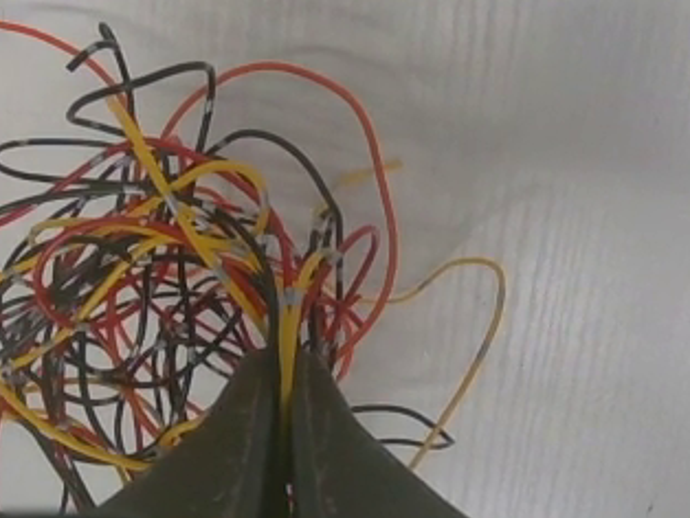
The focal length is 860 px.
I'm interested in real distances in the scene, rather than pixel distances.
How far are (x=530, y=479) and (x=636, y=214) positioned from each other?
0.083 m

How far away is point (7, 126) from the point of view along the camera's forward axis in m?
0.266

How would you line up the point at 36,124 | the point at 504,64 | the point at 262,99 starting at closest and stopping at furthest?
the point at 504,64, the point at 262,99, the point at 36,124

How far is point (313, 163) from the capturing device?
239mm

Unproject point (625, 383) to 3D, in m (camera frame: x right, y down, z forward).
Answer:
(0.074, 0.033, 0.232)

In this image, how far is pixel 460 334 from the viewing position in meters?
0.242

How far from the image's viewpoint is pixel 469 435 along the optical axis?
251 mm

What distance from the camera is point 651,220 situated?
0.711ft

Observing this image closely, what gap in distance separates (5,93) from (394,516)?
227mm

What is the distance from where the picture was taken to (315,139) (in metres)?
0.236

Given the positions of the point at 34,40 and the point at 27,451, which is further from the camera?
the point at 27,451

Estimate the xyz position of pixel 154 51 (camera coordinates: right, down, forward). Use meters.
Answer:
(-0.054, -0.059, 0.243)

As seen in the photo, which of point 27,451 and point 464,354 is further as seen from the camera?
point 27,451

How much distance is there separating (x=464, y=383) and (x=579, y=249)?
0.051m

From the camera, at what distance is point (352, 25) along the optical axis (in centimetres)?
22.3

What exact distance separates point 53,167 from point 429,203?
0.120 m

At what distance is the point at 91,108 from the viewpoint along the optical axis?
0.255m

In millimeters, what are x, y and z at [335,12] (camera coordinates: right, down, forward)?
(-3, -64, 224)

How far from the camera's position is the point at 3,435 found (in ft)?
1.023

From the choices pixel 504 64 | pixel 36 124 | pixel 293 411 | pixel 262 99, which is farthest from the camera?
pixel 36 124

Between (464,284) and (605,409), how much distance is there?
0.167 feet

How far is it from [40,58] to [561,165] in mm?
155

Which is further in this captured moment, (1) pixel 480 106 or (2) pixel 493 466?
(2) pixel 493 466
